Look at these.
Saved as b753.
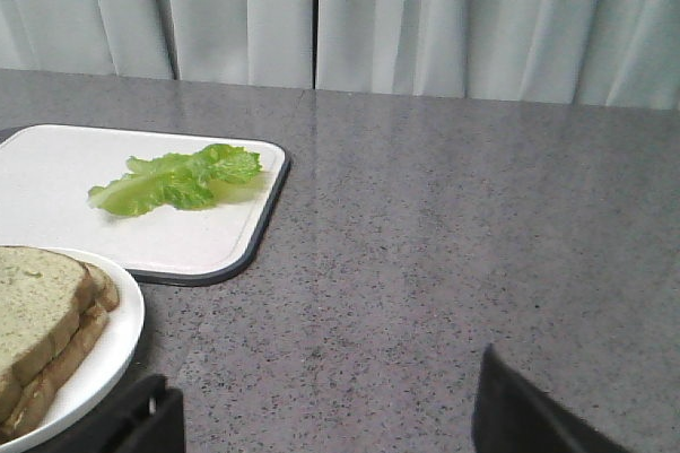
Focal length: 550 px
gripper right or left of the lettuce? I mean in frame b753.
Right.
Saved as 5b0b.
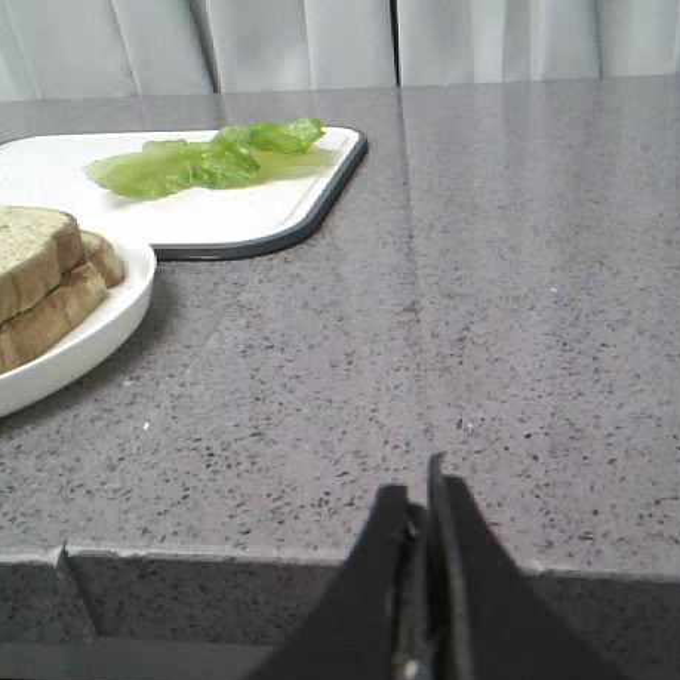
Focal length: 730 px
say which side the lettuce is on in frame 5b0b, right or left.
Left.
